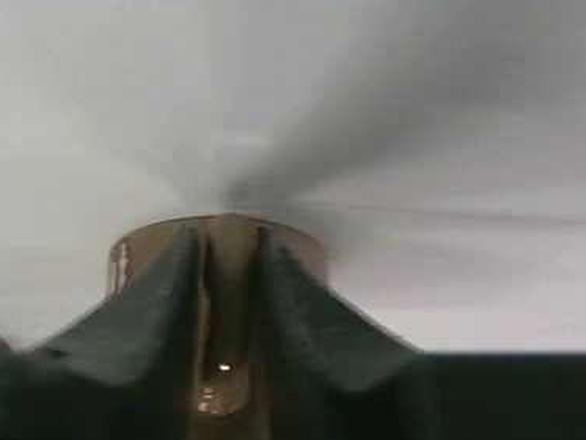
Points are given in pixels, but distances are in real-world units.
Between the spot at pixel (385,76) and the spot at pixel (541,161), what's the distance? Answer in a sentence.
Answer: The actual distance between the spot at pixel (385,76) and the spot at pixel (541,161) is close to 0.050 meters.
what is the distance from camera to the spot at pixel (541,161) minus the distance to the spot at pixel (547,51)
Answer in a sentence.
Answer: Compared with the spot at pixel (547,51), the spot at pixel (541,161) is farther from the lens by 0.034 meters.
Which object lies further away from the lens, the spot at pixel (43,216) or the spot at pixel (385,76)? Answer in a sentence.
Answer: Depth comparison of the spot at pixel (43,216) and the spot at pixel (385,76): the farther is the spot at pixel (43,216).
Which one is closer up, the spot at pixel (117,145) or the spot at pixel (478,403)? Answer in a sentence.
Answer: Between the spot at pixel (117,145) and the spot at pixel (478,403), the one more in the foreground is the spot at pixel (478,403).
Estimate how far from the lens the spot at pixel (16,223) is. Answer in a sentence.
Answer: The camera sees the spot at pixel (16,223) at a depth of 0.165 meters.
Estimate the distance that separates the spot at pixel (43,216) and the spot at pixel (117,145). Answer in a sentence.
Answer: The actual distance between the spot at pixel (43,216) and the spot at pixel (117,145) is close to 0.045 meters.
